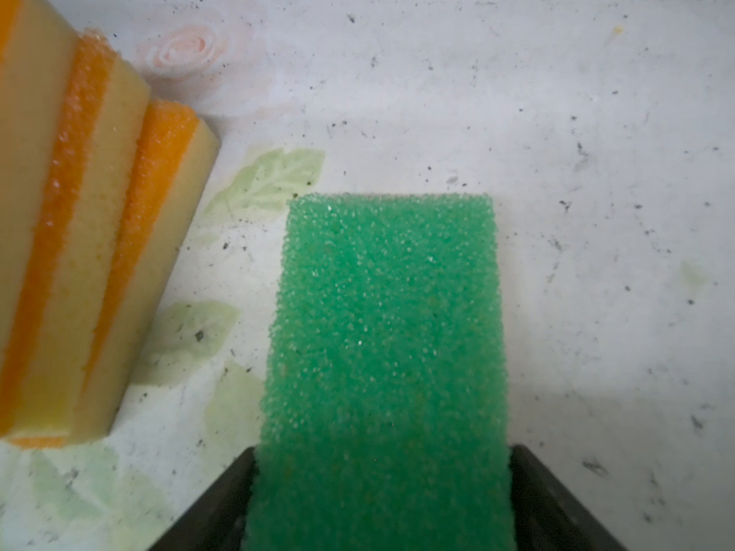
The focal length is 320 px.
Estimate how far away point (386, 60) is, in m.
0.153
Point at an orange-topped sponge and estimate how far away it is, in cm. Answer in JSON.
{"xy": [42, 375], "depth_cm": 8.1}
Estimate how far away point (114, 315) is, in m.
0.104
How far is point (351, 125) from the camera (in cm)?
14.2
